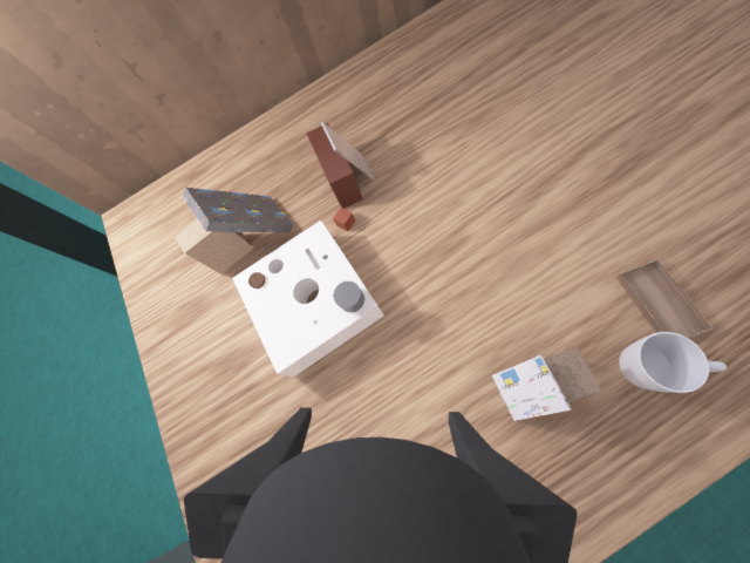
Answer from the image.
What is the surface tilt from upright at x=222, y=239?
Around 0 deg.
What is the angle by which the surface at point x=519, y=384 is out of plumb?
Around 27 deg.
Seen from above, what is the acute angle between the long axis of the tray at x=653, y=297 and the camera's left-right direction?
Around 70 deg.
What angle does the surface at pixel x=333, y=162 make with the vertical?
Around 90 deg.
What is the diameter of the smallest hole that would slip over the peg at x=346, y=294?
Around 4.2 cm.
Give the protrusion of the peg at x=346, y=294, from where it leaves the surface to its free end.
Around 2.8 cm.
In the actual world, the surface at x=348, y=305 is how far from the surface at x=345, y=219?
Around 19.4 cm.
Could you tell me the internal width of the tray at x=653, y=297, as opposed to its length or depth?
Around 5.5 cm.
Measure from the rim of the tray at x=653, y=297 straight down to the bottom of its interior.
Around 1.2 cm.
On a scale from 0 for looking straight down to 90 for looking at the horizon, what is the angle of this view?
Around 23 deg.
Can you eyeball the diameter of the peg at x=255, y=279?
Around 2.8 cm.
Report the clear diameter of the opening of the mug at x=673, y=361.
Around 6.9 cm.
